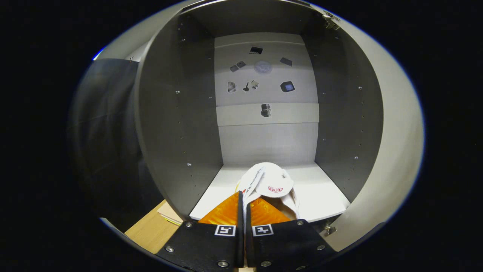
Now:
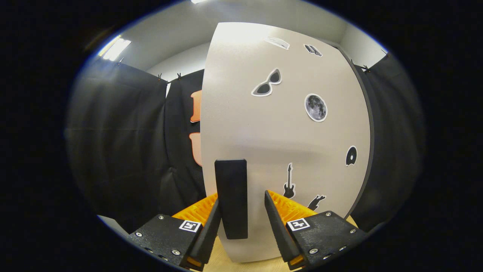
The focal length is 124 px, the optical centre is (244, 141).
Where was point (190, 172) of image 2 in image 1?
hidden
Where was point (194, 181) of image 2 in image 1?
hidden
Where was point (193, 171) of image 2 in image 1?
hidden
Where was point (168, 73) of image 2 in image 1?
[142, 52]
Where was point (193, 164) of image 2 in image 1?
hidden
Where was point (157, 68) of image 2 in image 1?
[133, 52]
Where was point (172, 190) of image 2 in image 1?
[151, 176]
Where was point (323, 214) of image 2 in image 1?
on the gripper
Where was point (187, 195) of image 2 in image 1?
hidden
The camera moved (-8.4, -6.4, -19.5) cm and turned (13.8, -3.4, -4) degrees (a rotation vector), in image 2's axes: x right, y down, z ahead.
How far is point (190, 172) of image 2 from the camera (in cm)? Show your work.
Match in image 1: hidden, so can't triangulate
Estimated depth ≈ 92.0 cm
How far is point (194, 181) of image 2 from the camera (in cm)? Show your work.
Match in image 1: hidden, so can't triangulate
Estimated depth ≈ 91.3 cm
